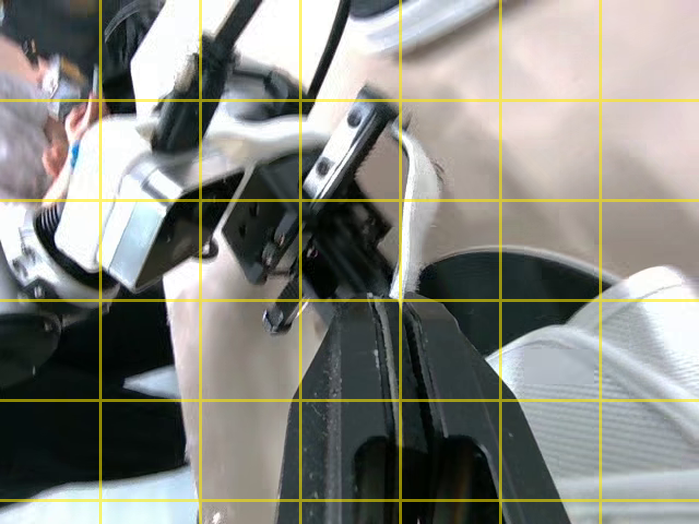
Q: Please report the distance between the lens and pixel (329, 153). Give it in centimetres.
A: 15.2 cm.
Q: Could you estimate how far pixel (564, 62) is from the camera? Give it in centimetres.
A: 19.1 cm.
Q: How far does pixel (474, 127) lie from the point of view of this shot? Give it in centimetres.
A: 20.7 cm.
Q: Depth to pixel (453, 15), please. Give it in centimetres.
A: 21.6 cm.
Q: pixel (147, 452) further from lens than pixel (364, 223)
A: Yes.
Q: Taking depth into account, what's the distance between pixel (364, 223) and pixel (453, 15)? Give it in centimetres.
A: 12.6 cm.
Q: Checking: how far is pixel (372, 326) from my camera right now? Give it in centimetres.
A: 7.4 cm.
